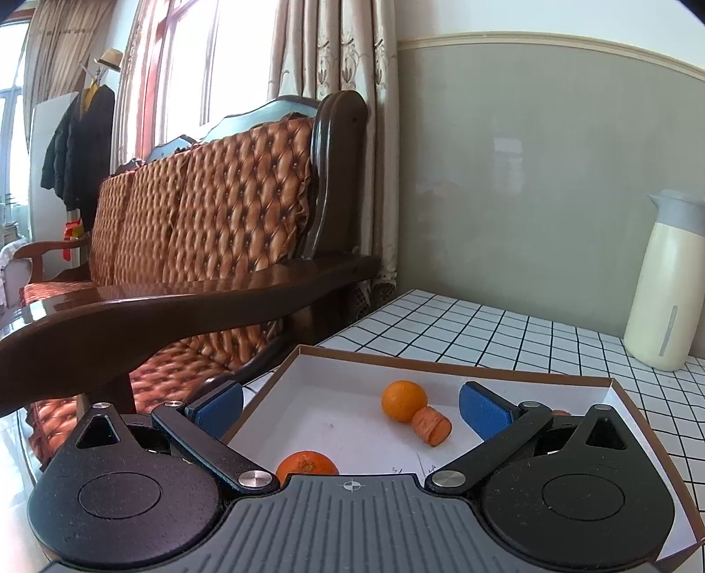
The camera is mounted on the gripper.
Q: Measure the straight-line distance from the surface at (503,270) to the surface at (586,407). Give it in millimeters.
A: 379 millimetres.
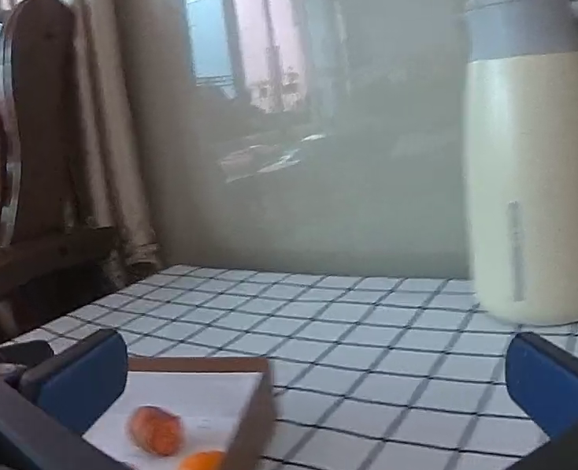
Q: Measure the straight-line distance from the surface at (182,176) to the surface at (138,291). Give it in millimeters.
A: 184 millimetres.
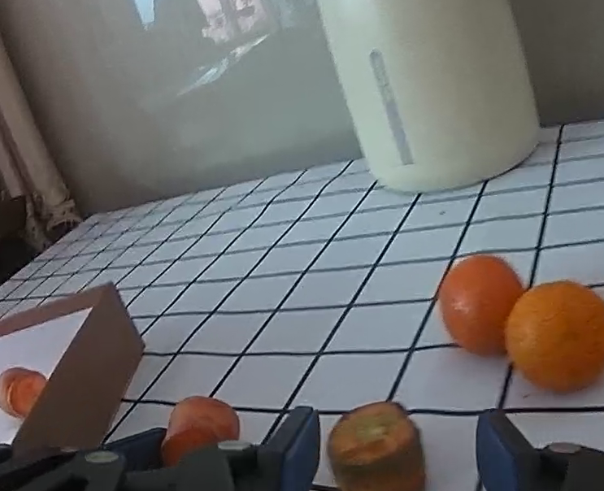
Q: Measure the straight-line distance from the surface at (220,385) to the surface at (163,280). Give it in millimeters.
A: 175 millimetres.
